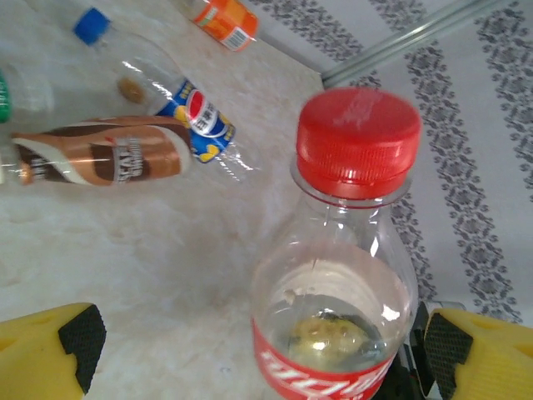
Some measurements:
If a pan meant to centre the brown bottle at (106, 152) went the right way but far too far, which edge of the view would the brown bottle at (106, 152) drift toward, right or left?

right

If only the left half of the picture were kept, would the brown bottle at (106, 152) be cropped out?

no

